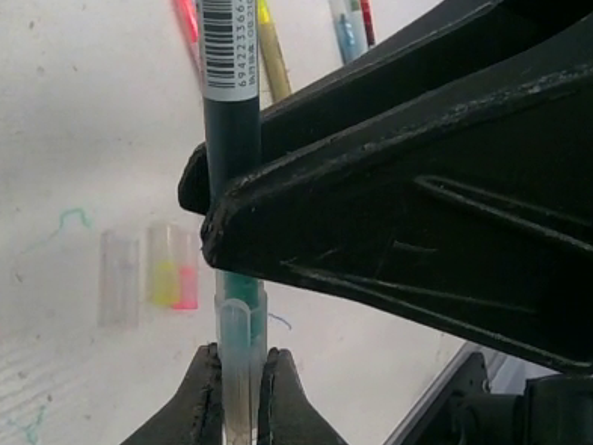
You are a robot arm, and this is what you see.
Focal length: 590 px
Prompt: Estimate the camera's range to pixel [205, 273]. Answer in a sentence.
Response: It's 0.312 m away.

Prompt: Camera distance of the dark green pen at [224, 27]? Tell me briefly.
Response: Depth: 0.091 m.

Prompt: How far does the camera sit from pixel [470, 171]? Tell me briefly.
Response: About 0.097 m from the camera.

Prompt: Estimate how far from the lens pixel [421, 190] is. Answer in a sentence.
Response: Pixel [421, 190] sits about 0.097 m away.

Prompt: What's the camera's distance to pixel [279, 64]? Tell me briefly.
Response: About 0.377 m from the camera.

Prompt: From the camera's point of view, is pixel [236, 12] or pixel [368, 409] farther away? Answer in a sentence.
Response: I'd go with pixel [368, 409].

